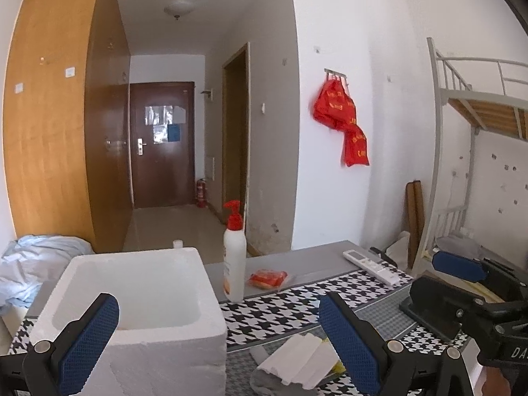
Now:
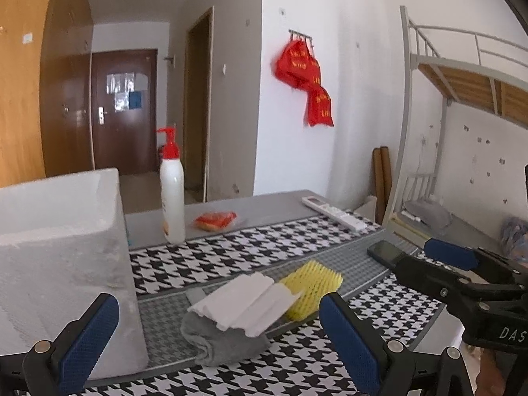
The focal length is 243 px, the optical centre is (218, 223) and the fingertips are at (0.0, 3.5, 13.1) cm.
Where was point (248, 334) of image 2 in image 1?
[305, 387]
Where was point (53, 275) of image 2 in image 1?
[175, 362]
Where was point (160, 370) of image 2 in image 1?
out of view
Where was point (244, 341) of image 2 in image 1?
[301, 392]
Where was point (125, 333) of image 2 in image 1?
[217, 391]
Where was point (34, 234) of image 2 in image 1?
[159, 334]
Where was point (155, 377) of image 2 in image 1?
out of view
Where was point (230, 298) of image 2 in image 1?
[289, 357]
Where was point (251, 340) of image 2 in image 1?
[306, 391]
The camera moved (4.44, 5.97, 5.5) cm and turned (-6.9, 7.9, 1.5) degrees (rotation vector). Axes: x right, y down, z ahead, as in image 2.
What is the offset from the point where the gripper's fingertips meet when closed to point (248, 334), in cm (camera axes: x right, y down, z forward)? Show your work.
Match in image 1: (305, 387)
Lens distortion: too large to triangulate
Depth ≈ 19.3 cm
Right of the camera ≈ 2.6 cm
Down from the camera ≈ 9.5 cm
Offset = (right, down, depth) - fingertips = (2.6, 9.5, 19.3) - (0.0, 3.5, 13.1) = (2.6, 6.0, 6.2) cm
Would closing now pinch that exact spot? no
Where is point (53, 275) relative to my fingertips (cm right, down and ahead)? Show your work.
Match in image 1: (175, 362)
Lens distortion: too large to triangulate
Depth ≈ 12.2 cm
Right of the camera ≈ -10.1 cm
Down from the camera ≈ 3.2 cm
Offset = (right, down, depth) - fingertips = (-10.1, 3.2, 12.2) - (0.0, 3.5, 13.1) = (-10.1, -0.3, -0.9) cm
Would closing now pinch that exact spot? no
